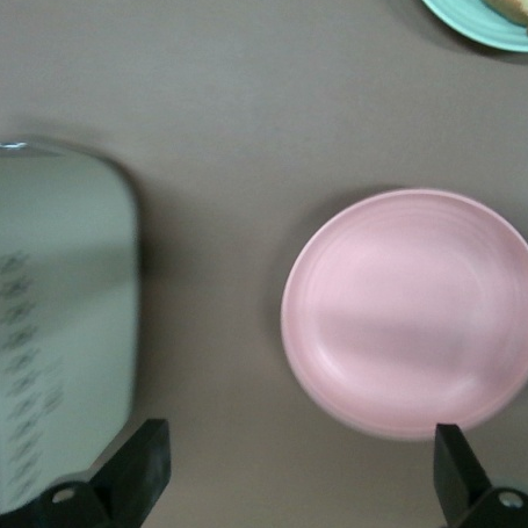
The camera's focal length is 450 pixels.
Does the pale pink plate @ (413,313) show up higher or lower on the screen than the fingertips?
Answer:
Higher
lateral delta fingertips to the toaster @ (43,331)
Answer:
Left 146 mm
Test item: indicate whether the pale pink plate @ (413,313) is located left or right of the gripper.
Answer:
Right
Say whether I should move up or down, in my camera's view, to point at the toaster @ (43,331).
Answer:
Up
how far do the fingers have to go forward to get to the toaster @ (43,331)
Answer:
Around 80 mm
